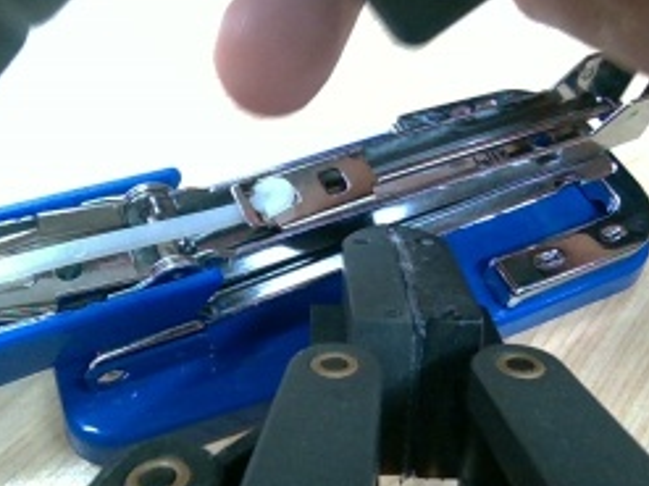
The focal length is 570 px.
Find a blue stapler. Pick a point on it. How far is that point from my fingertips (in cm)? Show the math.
Where the fingertips would meet: at (385, 300), depth: about 11.2 cm
Blue stapler: at (143, 282), depth: about 8.9 cm
Forward = object depth - fingertip depth = 8.9 - 11.2 = -2.3 cm
Right of the fingertips: about -4.0 cm
Down from the fingertips: about -0.4 cm
Straight-line distance = sqrt(forward^2 + right^2 + down^2) = sqrt((-2.3)^2 + (-4.0)^2 + (-0.4)^2) = 4.6 cm
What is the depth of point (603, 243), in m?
0.123
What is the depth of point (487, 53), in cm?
18.4
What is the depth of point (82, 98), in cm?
15.4
